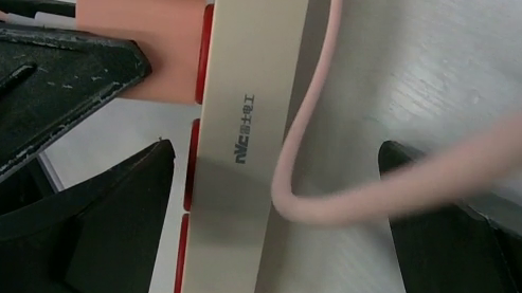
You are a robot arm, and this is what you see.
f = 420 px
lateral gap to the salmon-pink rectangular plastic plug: left: 1.4 inches
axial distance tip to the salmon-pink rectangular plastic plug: 0.9 inches
